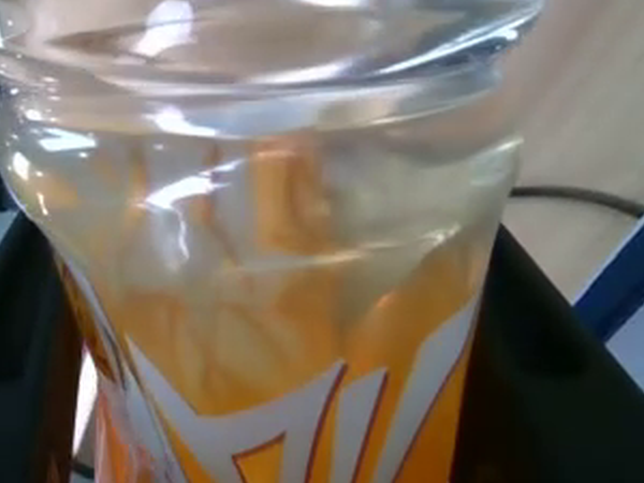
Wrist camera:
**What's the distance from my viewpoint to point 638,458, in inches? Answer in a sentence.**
Along the camera's viewing axis, point 638,458 is 3.0 inches out.

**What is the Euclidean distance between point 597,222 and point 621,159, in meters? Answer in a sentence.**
The distance of point 597,222 from point 621,159 is about 0.026 meters.

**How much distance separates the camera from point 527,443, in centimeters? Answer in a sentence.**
Point 527,443 has a depth from the camera of 7.8 centimeters.

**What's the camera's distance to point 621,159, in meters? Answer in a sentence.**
The camera sees point 621,159 at a depth of 0.303 meters.

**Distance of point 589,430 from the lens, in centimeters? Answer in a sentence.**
Point 589,430 is at a depth of 7.8 centimeters.

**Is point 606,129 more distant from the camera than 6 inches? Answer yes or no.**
yes

